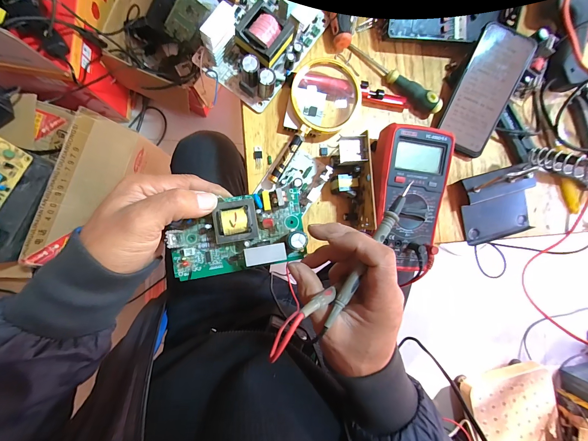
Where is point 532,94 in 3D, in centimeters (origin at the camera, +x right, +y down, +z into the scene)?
(35.5, -18.8, 40.9)

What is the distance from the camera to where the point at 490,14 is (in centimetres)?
38.8

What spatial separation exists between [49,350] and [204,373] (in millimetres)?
136

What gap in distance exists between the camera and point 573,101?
411mm

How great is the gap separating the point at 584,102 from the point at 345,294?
49.3 centimetres

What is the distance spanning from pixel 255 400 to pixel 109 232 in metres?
0.176

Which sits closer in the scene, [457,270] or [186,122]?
[186,122]

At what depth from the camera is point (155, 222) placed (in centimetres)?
20.3

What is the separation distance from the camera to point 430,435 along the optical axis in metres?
0.249

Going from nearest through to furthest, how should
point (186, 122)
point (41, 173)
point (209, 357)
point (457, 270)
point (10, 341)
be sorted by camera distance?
point (10, 341) → point (209, 357) → point (41, 173) → point (186, 122) → point (457, 270)

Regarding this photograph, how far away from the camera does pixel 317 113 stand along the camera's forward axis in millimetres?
358

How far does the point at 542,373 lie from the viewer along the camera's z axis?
0.937 metres

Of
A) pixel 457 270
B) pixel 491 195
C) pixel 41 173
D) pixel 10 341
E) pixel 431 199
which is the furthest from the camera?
pixel 457 270

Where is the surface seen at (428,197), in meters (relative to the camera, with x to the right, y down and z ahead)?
(0.171, -0.029, 0.350)

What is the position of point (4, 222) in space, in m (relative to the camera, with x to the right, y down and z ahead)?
(-0.511, 0.003, 0.485)

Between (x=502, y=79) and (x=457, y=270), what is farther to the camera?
(x=457, y=270)

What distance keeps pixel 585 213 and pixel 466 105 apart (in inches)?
10.60

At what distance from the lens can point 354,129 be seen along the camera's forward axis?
0.383 m

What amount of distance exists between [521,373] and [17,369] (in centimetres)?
131.9

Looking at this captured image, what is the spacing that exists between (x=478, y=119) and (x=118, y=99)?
0.884m

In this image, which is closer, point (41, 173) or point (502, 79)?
point (502, 79)

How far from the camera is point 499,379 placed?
3.213 ft

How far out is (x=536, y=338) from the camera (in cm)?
105.5
